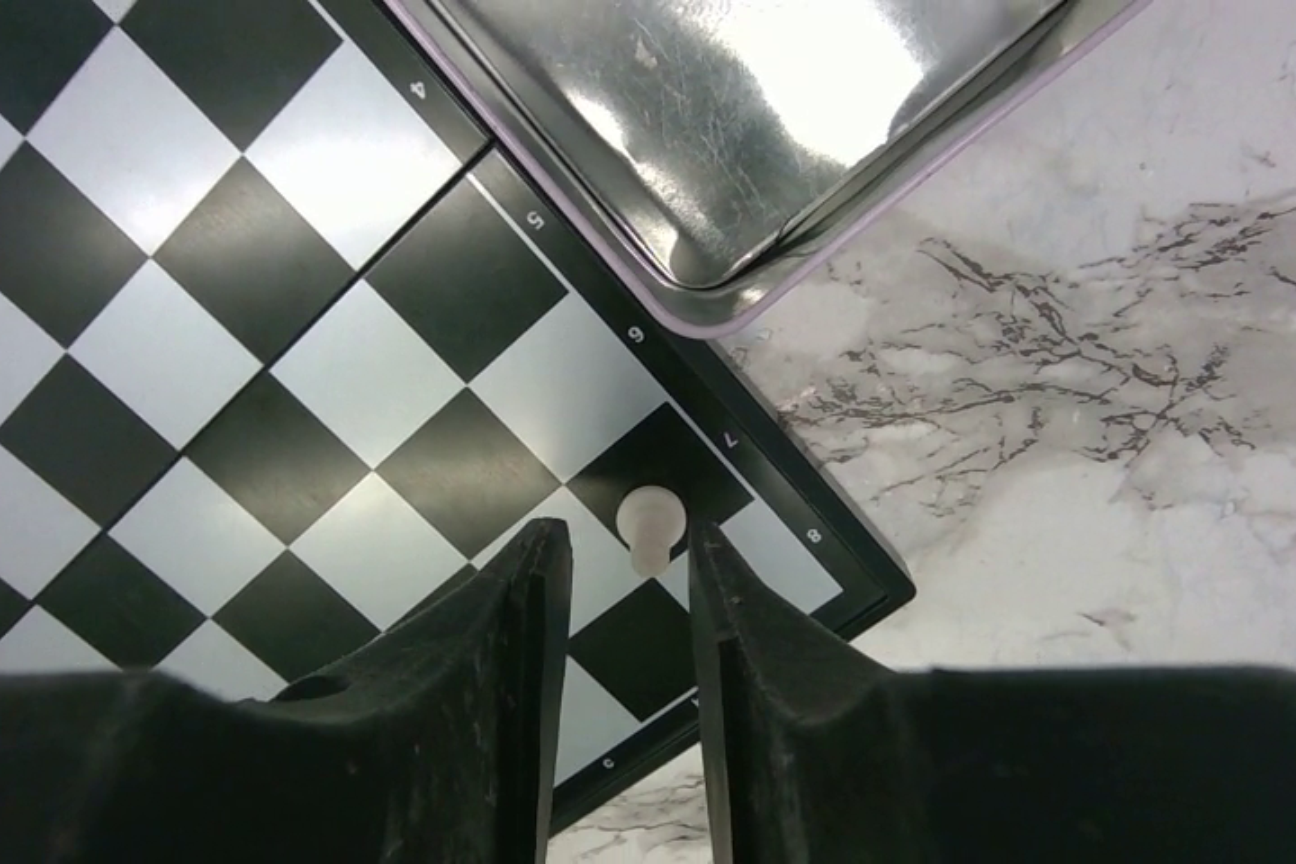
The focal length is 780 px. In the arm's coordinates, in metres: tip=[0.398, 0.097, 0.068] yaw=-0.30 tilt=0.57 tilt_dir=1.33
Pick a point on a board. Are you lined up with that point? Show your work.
Board: pixel (103, 324)
Going straight down, the gripper lands at: (637, 479)
Gap right in the image ~ -0.117 m
Gap up in the image ~ 0.036 m
Image right, in the arm's axes = (cos(yaw), sin(yaw)) = (cos(-0.30), sin(-0.30)) = (0.955, -0.296)
Image up, in the arm's axes = (-sin(yaw), cos(yaw)) = (0.296, 0.955)
Move = gap right * image right + gap up * image up = -0.117 * (0.955, -0.296) + 0.036 * (0.296, 0.955) = (-0.101, 0.069) m
Target = tip + move = (0.398, 0.097) + (-0.101, 0.069) = (0.297, 0.166) m
Distance to move = sqrt((-0.101)**2 + 0.069**2) = 0.122 m
Lined up (within 0.02 m)? 0.122 >= 0.02, so no
